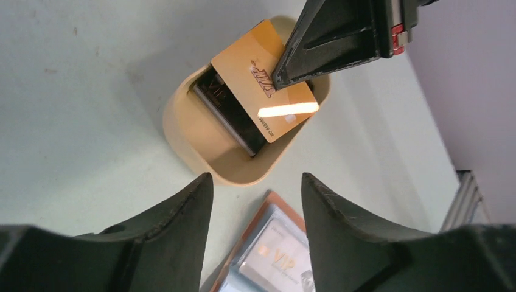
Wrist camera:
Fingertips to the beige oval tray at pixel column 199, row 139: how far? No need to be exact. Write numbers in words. ten centimetres
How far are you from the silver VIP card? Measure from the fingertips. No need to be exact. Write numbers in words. fourteen centimetres
